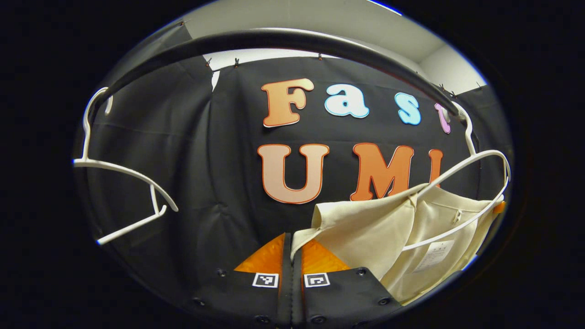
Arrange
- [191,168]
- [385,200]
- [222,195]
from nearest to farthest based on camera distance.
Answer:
[385,200] < [191,168] < [222,195]

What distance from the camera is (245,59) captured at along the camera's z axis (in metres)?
0.818

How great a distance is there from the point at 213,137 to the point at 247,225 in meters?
0.534

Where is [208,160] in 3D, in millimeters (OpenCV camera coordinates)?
(-399, -30, 621)

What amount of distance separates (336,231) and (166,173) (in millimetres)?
571

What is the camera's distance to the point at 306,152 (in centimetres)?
62.9

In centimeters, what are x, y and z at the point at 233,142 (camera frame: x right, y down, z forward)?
(-29.8, -13.8, 69.5)

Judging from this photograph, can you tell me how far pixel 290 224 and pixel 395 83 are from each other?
3.661 ft

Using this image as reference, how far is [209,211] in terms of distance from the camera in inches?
22.56

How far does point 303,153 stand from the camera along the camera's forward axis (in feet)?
2.073

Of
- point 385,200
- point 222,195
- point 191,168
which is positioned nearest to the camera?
point 385,200

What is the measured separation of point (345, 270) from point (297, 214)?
0.615 m

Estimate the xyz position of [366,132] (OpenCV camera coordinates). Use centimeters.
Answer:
(35.2, -18.2, 61.1)

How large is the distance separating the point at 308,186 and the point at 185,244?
2.066ft

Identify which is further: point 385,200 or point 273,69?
point 273,69

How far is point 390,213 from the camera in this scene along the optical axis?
15.7 cm

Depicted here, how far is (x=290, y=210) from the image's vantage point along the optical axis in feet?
2.155

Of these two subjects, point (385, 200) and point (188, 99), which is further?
point (188, 99)

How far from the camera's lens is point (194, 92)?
1.883 ft

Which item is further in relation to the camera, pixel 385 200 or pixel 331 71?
pixel 331 71

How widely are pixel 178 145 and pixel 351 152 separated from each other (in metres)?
0.750

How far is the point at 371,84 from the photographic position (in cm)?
63.7

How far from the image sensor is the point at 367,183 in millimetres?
600
